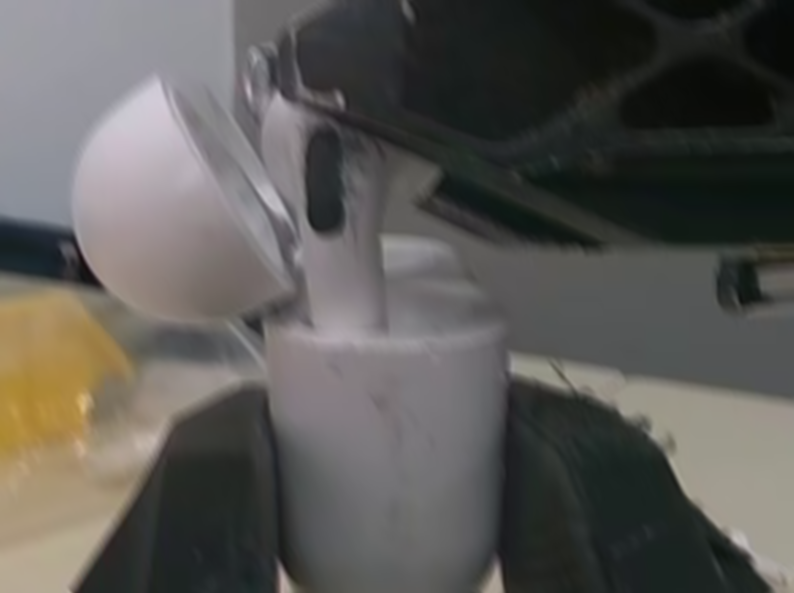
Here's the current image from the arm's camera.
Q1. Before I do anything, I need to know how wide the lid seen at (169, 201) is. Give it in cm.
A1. The true width of the lid seen at (169, 201) is 1.6 cm.

